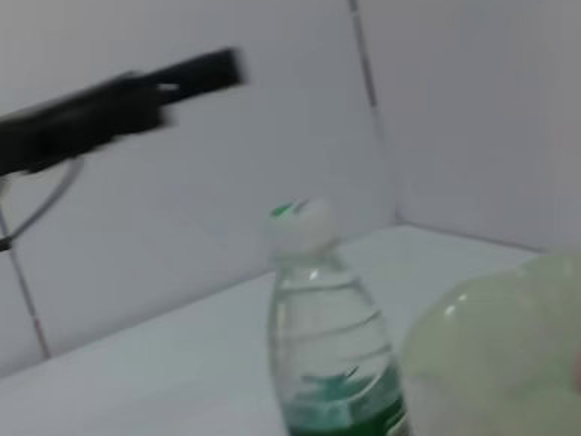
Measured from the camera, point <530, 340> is 59.1 cm away.
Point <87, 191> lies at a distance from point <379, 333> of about 51.5 cm.
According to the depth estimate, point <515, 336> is 59.2 cm from the camera.
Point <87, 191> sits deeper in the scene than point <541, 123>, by 11.7 cm.
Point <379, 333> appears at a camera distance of 41.8 cm.
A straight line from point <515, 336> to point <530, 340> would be 1.0 cm long.
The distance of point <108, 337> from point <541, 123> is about 44.9 cm.
